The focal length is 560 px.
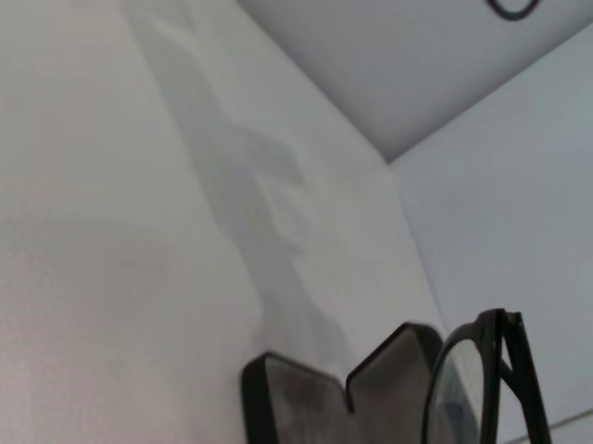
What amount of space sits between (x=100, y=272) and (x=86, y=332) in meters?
0.03

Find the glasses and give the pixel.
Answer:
[482,378]

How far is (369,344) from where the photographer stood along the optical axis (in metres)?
0.45

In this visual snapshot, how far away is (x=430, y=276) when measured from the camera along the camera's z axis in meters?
0.66

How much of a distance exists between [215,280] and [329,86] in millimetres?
392

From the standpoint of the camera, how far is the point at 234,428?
0.27 m

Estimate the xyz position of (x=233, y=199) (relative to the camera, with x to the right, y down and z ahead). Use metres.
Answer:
(-0.049, -0.017, 0.392)

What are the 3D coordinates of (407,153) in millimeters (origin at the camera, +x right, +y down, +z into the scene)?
(137, -93, 734)

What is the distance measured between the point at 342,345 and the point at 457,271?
0.27 metres

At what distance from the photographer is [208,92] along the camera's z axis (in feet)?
1.49

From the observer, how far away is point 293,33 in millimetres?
607

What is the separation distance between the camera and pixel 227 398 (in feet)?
0.92

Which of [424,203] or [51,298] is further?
[424,203]

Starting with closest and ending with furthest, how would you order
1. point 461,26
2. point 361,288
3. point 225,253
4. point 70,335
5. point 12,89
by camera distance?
point 70,335, point 12,89, point 225,253, point 361,288, point 461,26

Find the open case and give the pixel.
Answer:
(315, 397)

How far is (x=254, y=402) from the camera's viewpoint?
28.5 centimetres

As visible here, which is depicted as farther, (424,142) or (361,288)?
(424,142)

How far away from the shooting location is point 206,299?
307 mm

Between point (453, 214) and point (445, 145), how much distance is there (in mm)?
94
